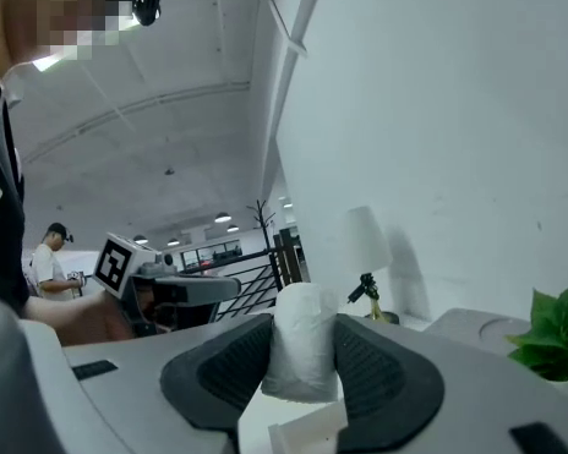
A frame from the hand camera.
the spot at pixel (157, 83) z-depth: 74 in
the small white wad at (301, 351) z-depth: 4 in
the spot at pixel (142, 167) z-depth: 139 in
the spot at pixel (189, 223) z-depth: 253 in
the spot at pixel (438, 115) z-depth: 11 in
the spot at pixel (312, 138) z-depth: 39 in
